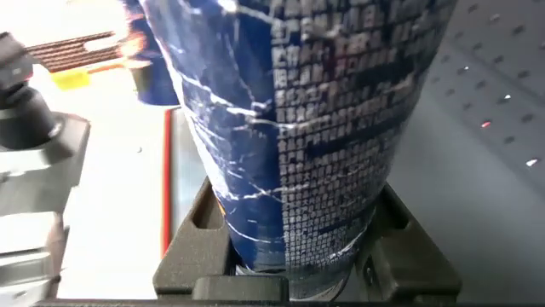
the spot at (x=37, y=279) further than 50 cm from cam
no
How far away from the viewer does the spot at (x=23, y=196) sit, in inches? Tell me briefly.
The distance between the lens and the spot at (x=23, y=196) is 15.0 in.
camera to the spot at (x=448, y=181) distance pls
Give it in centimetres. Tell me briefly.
From where the picture was taken, the spot at (x=448, y=181) is about 25.7 cm away.
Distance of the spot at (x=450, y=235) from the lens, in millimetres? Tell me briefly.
From the lens, the spot at (x=450, y=235) is about 222 mm away.
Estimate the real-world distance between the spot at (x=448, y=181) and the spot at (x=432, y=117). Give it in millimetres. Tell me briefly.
The distance from the spot at (x=448, y=181) to the spot at (x=432, y=117) is 107 mm.
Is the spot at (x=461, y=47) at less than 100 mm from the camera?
no
